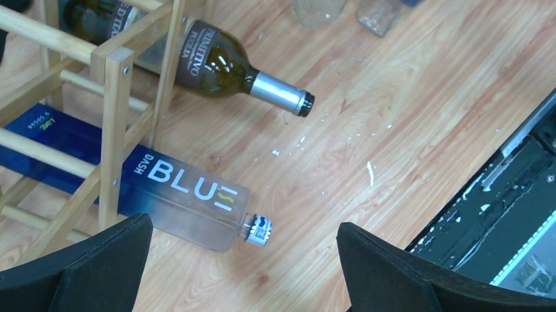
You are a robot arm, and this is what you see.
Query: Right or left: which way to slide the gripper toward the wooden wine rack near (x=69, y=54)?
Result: left
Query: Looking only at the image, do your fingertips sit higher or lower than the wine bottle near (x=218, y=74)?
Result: lower
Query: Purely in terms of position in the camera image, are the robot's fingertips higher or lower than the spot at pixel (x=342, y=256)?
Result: higher
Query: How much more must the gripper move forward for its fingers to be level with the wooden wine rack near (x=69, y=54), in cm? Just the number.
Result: 10
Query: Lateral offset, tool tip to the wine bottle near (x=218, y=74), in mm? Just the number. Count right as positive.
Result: -30
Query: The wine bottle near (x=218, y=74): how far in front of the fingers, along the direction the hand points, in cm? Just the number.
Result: 21
